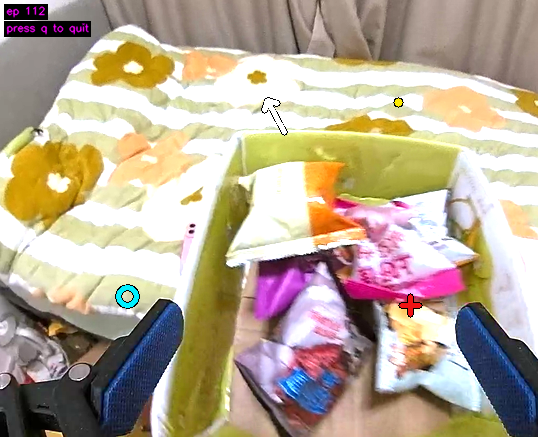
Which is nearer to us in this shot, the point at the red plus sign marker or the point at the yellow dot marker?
point at the red plus sign marker
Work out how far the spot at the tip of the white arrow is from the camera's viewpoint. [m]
0.981
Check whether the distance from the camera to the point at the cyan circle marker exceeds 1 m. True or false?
False
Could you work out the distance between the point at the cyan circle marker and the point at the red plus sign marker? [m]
0.511
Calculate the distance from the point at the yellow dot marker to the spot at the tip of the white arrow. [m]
0.419
